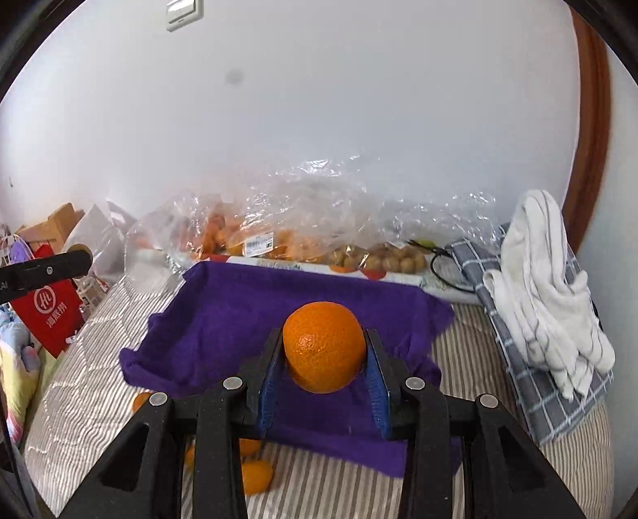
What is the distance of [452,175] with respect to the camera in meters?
0.371

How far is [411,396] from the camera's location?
0.068 m

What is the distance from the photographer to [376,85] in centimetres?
32.4

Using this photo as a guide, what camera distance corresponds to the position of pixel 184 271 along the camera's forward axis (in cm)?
40.6

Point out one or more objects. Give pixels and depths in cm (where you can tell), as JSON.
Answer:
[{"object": "checked cloth", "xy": [508, 340], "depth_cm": 21.5}, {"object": "purple towel", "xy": [237, 316], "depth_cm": 32.5}, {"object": "red bag", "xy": [49, 308]}]

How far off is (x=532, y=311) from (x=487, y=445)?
0.259 m

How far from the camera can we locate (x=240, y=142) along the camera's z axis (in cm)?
41.5

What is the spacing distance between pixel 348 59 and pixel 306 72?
7.1 centimetres

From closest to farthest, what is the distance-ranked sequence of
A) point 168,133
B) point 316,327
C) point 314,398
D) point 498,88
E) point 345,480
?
1. point 316,327
2. point 345,480
3. point 314,398
4. point 498,88
5. point 168,133

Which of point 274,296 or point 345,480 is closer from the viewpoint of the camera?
point 345,480

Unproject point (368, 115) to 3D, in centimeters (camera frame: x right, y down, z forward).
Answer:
(7.8, -23.3, 35.5)

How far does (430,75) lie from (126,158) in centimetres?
68.8

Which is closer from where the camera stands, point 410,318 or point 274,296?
point 410,318

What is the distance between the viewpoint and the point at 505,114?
0.291m

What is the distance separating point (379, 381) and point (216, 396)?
5.6 cm

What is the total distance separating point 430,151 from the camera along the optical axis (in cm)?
36.3

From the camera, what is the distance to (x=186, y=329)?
12.04 inches

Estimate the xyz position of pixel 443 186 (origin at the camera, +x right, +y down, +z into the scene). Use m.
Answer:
(0.206, -0.124, 0.373)
